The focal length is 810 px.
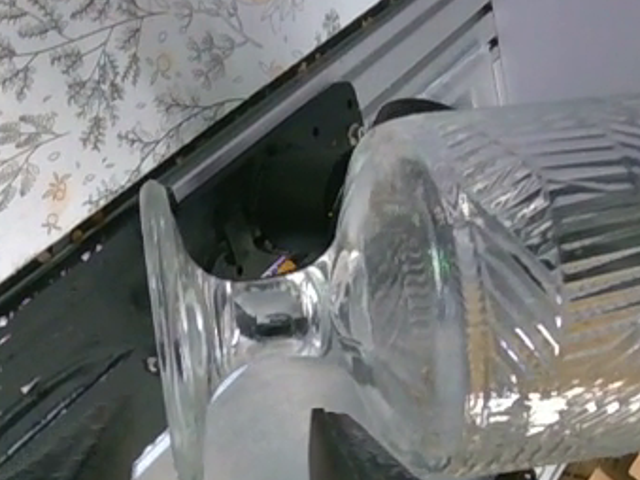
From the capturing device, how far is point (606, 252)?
0.13 meters

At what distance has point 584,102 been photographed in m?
0.15

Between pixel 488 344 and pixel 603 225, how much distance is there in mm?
25

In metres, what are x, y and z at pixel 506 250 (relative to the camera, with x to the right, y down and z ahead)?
(0.027, 0.002, 0.124)

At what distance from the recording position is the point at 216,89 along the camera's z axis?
0.48 m

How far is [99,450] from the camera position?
10.9 centimetres

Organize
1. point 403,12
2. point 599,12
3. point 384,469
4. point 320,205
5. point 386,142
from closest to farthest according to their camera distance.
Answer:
point 384,469, point 386,142, point 320,205, point 403,12, point 599,12

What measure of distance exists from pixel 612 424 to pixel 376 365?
0.04m

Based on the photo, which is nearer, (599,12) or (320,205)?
(320,205)

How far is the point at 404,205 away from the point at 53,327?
0.31m

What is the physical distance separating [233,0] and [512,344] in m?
0.40

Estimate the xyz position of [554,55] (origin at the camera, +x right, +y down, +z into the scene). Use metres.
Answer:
(0.194, -0.152, 0.723)

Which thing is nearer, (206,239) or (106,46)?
(106,46)

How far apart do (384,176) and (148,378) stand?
13.13 inches

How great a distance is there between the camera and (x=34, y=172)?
0.39 m

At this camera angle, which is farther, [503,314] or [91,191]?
[91,191]

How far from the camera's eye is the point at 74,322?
0.41 metres

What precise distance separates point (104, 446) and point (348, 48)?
48.7 centimetres

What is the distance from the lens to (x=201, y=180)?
46.3 cm

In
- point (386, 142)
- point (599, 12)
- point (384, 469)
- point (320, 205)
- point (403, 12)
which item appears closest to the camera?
point (384, 469)

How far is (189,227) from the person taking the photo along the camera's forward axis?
0.45m

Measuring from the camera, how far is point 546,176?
131 mm

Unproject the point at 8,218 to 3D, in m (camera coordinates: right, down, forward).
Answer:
(-0.148, -0.010, 0.375)
